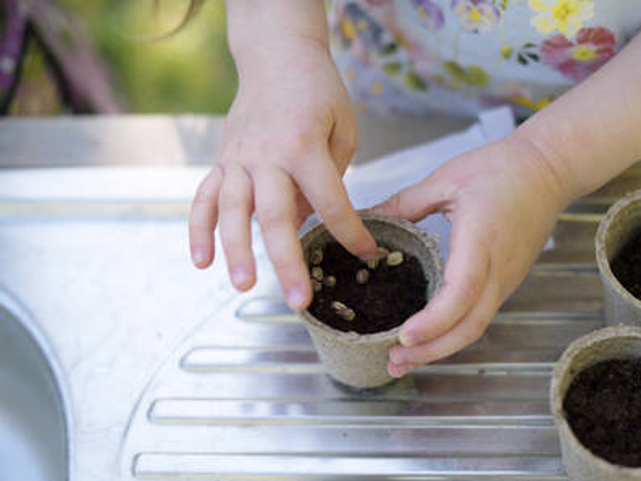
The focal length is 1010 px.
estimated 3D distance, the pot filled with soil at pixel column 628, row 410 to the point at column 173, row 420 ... 20.5 centimeters
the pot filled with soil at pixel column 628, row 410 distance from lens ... 39.5 centimeters
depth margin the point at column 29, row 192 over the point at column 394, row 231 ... 9.7 centimeters
